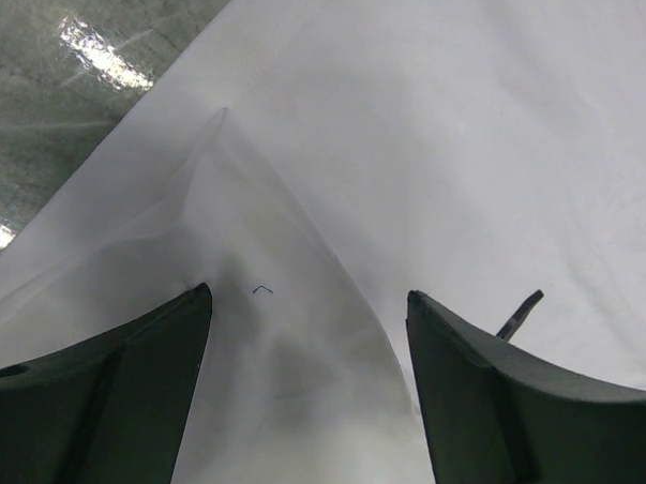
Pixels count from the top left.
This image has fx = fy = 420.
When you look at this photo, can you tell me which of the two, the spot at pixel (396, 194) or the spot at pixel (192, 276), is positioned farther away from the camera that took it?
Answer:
The spot at pixel (396, 194)
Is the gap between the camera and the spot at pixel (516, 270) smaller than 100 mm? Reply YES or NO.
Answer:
NO
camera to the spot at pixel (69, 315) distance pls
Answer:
137 mm
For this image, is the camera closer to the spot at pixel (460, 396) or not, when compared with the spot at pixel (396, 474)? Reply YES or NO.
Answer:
YES
